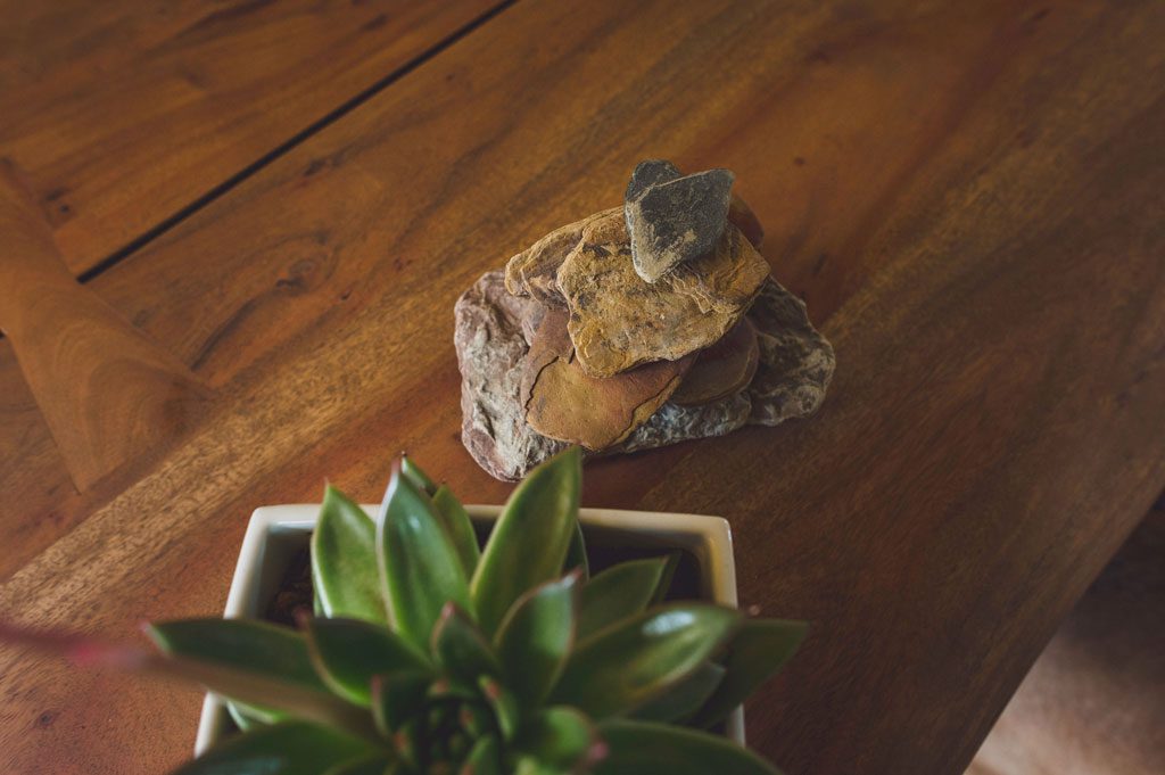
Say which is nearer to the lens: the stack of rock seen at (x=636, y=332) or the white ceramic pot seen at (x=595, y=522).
The white ceramic pot is closest.

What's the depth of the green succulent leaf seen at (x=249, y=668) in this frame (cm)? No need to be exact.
Around 28 cm.

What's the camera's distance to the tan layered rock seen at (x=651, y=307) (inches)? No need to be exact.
16 in.

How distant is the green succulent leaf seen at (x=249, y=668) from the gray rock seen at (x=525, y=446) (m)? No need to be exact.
They're about 0.16 m apart.

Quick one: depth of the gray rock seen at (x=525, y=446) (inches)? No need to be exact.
Its depth is about 17 in.

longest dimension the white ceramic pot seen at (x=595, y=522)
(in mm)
120 mm or so.

